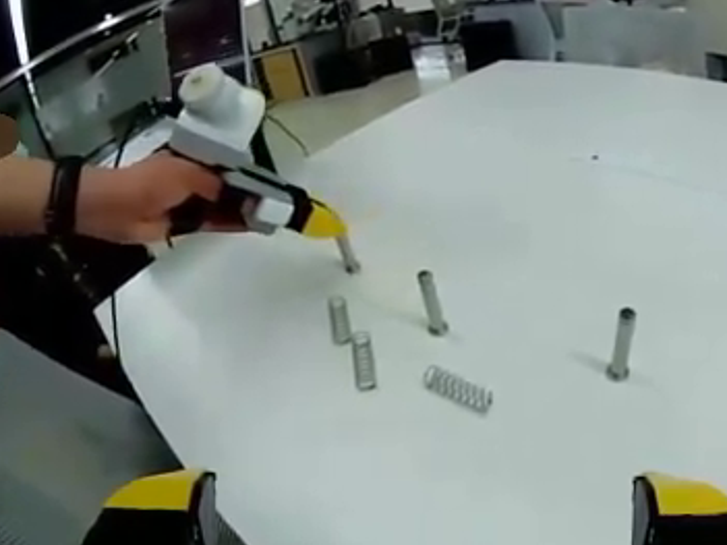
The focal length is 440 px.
Of the point at x=386, y=380 and the point at x=380, y=442, the shallower in depth is the point at x=380, y=442.
From the lens, the pins at x=433, y=305 is about 0.33 metres away.
When the point at x=172, y=369 and the spring at x=458, y=386 are compared by camera distance, the farther is the point at x=172, y=369.
In this image, the depth of the point at x=537, y=115 is roughly 0.69 metres.
Relative to the camera, the point at x=601, y=251 sits at a depth of 0.37 metres.
